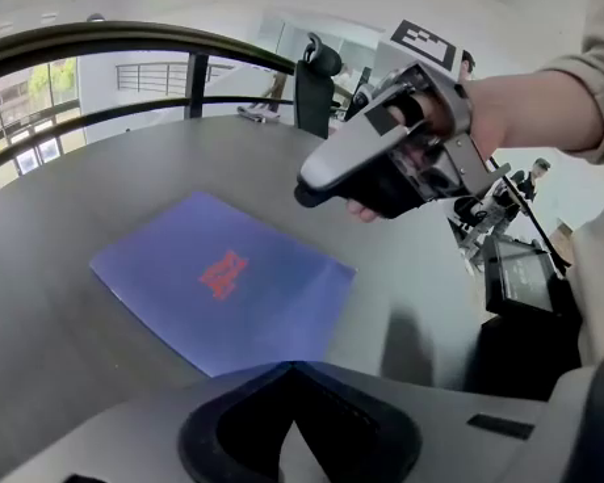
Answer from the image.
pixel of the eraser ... not found
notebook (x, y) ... <222, 280>
